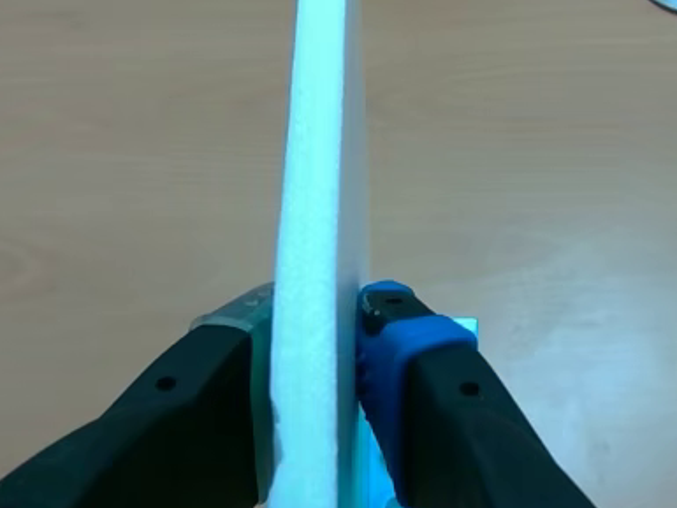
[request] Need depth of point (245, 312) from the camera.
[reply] 11.0 cm
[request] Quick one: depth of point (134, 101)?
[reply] 39.0 cm
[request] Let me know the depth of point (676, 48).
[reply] 35.6 cm
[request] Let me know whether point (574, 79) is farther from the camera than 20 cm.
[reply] Yes
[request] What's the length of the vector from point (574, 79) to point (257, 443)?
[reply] 30.7 cm
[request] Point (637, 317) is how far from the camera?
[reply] 27.2 cm
